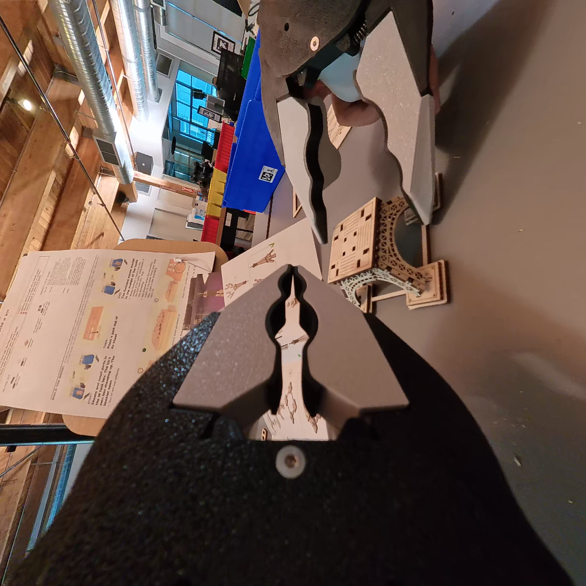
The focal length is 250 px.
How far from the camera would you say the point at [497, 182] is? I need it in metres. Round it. ~0.12 metres.
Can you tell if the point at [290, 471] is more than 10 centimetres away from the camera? No.
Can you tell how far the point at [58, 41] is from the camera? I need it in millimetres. ~3580 millimetres.
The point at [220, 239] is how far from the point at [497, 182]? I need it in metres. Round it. ~1.84 metres.
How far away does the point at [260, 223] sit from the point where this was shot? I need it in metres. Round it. ~0.65 metres.
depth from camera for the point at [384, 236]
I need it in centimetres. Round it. ~15 centimetres.
